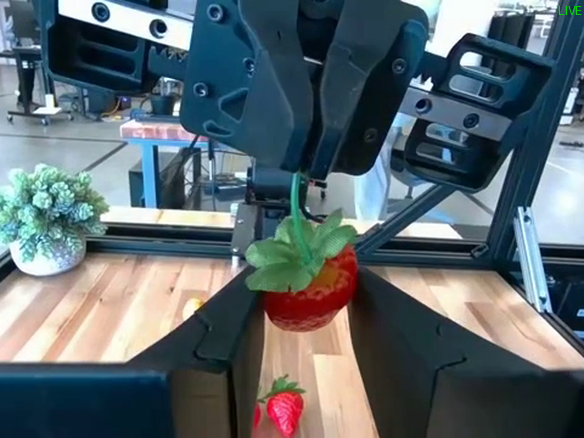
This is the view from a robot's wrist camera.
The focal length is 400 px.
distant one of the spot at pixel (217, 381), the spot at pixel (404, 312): spot at pixel (404, 312)
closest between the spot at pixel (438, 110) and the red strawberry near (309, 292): red strawberry near (309, 292)
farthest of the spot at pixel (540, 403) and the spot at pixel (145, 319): spot at pixel (145, 319)
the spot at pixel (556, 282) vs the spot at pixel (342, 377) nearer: spot at pixel (342, 377)
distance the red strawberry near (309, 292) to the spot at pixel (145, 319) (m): 0.430
